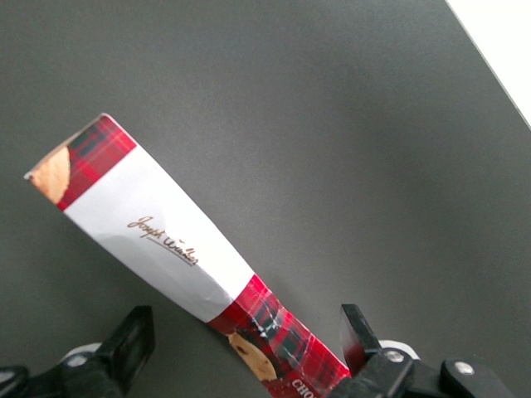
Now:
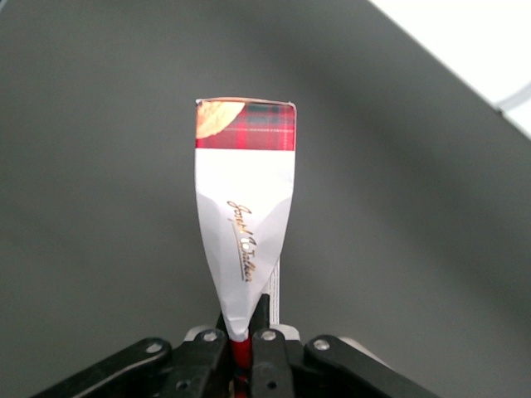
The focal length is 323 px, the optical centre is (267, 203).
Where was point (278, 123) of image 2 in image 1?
moved
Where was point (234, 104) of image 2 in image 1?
moved
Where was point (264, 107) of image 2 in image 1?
moved
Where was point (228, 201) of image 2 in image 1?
moved
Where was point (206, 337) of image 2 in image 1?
on the gripper
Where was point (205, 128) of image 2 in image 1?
moved
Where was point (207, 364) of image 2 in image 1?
on the gripper
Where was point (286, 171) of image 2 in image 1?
moved
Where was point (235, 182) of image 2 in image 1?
moved
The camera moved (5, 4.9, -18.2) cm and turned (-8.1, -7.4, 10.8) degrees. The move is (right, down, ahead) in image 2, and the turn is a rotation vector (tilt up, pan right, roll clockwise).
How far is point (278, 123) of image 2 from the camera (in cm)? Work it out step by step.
In image 1: it moved, so can't triangulate
Depth by eye: about 11.9 cm
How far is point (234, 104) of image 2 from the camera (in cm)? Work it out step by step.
In image 1: it moved, so can't triangulate
Depth by eye: about 11.7 cm
